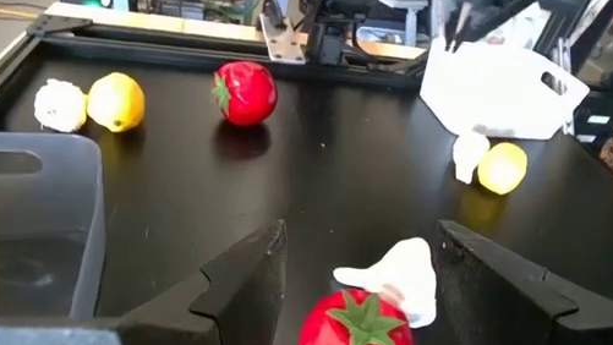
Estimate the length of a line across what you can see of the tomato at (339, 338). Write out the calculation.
True size: about 6.0 cm
Opposite edges: (300, 338), (411, 338)
Apparent size = 411 - 300 = 111 px
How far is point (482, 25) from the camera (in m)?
0.39
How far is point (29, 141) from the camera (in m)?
0.24
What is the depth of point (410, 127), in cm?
50.8
